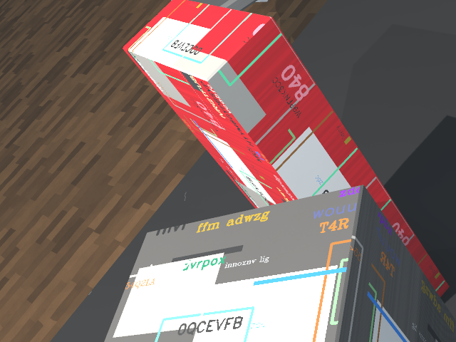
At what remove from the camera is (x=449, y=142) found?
47.0 centimetres

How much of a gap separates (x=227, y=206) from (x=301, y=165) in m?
0.242

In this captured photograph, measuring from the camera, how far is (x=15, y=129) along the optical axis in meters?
2.699

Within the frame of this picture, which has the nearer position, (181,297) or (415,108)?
(181,297)

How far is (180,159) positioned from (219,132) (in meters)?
1.558

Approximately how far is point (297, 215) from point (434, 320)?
0.219 feet

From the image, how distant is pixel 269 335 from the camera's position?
8.34 inches

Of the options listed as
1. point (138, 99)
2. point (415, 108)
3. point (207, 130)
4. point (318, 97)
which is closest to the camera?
point (318, 97)

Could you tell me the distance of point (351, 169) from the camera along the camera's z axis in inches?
13.15

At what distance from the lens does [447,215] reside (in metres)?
0.429

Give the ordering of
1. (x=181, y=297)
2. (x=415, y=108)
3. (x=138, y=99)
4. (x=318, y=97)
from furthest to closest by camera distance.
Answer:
(x=138, y=99) > (x=415, y=108) > (x=318, y=97) > (x=181, y=297)

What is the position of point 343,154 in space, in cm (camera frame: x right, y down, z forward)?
(5.2, -0.7, 32.9)

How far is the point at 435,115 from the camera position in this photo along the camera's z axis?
494mm

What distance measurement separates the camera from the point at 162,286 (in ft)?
0.839

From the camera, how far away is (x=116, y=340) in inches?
9.83

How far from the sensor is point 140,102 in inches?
88.70

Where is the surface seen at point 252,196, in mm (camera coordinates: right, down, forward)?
(14, 14, 401)

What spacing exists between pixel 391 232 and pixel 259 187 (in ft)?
0.421

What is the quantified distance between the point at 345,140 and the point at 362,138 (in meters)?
0.200

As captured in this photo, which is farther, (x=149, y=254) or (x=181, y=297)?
(x=149, y=254)

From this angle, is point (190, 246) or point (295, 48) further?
point (295, 48)

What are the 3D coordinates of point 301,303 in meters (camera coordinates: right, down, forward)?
(0.022, 0.039, 0.214)

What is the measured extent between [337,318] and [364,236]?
34 mm
